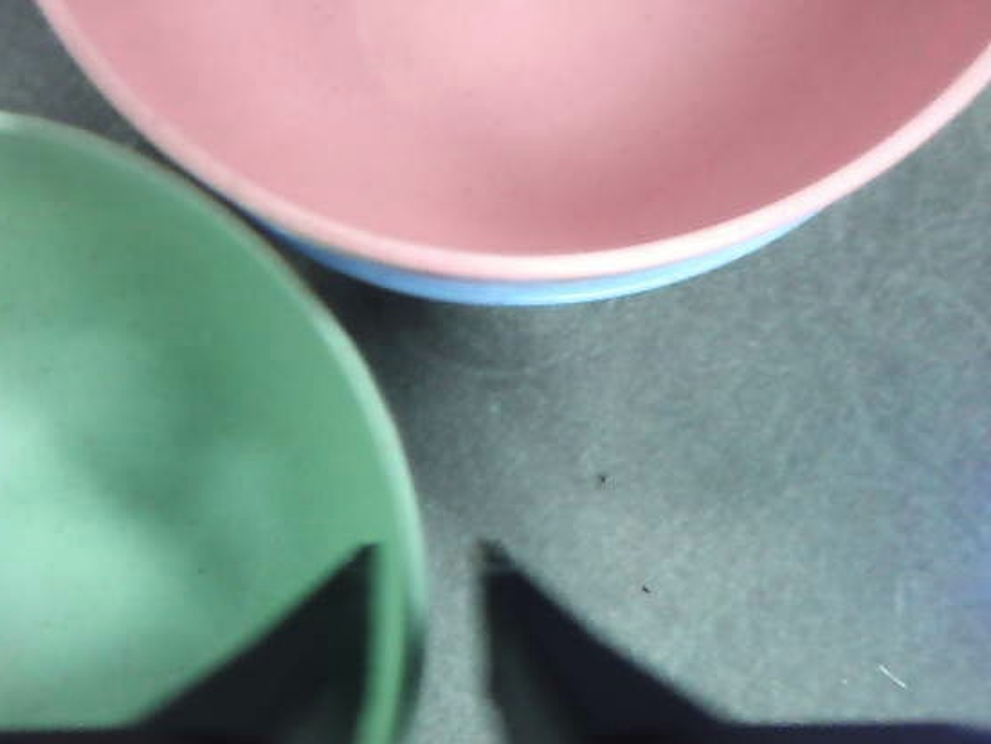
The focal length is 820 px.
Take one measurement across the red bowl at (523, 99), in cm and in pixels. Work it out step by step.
Actual span ≈ 9.9 cm
Edges: (148, 137), (930, 137)
Span in pixels = 930 - 148 = 782 px
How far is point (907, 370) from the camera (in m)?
0.195
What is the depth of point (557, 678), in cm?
10.2
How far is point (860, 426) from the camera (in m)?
0.195
